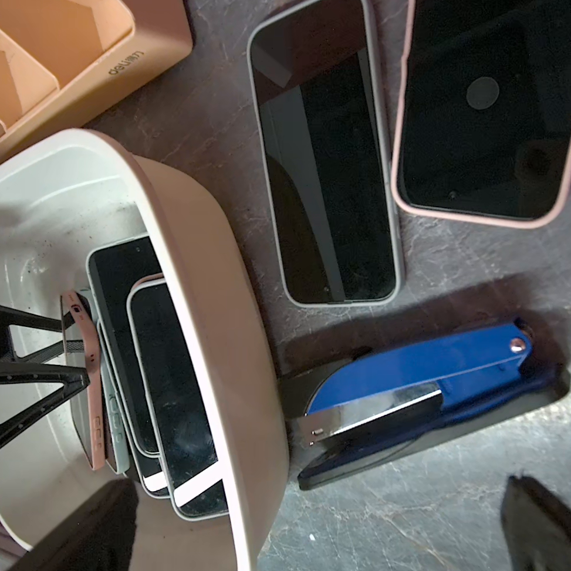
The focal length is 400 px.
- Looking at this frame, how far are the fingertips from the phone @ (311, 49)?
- About 7.8 inches.
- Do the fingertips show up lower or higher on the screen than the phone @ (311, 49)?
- Lower.
